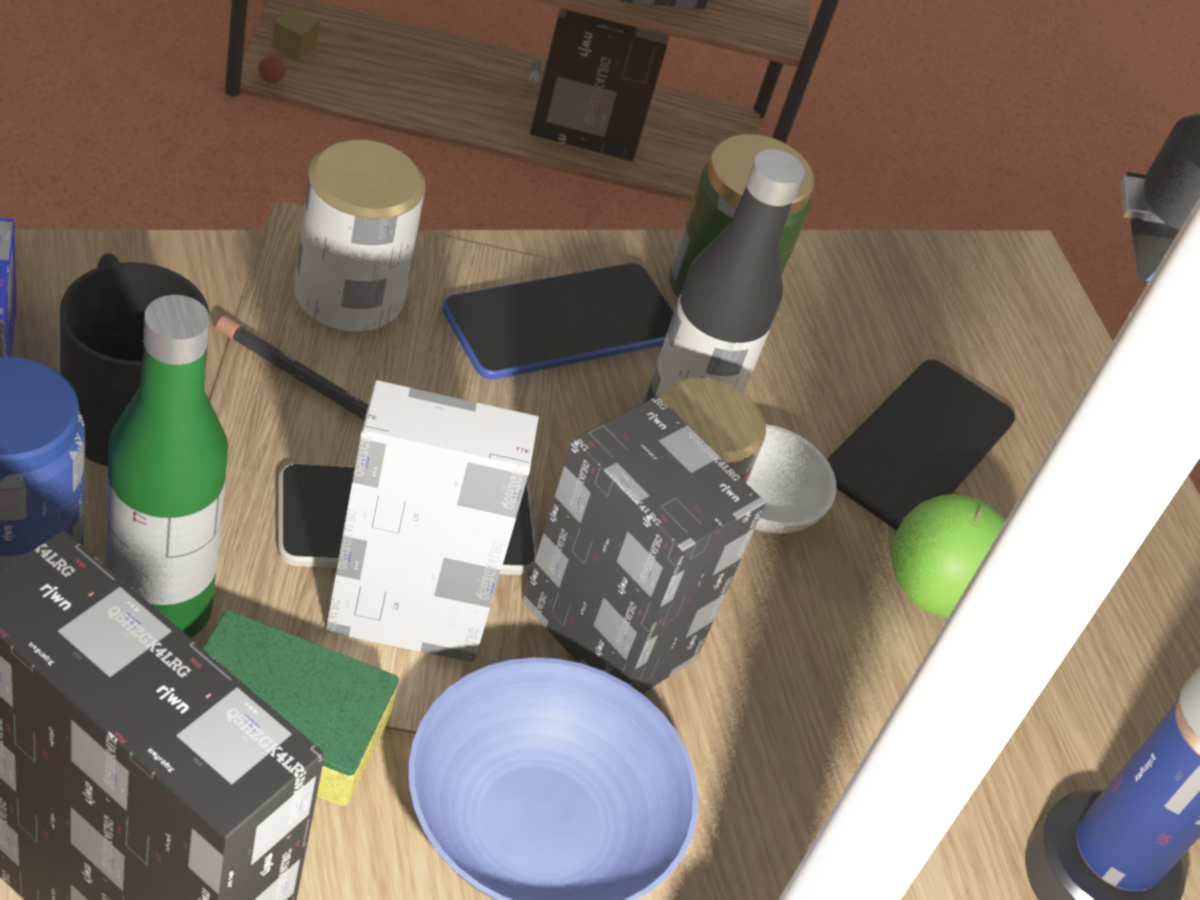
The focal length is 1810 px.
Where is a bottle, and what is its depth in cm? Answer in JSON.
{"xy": [733, 285], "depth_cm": 108.5}
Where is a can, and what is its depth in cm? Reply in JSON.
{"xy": [358, 235], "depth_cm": 113.5}
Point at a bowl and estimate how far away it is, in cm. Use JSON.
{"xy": [553, 783], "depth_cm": 100.3}
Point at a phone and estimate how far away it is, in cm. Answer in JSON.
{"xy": [919, 442], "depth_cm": 124.4}
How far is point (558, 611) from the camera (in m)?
1.058
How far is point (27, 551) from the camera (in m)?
0.939
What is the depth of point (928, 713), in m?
0.675
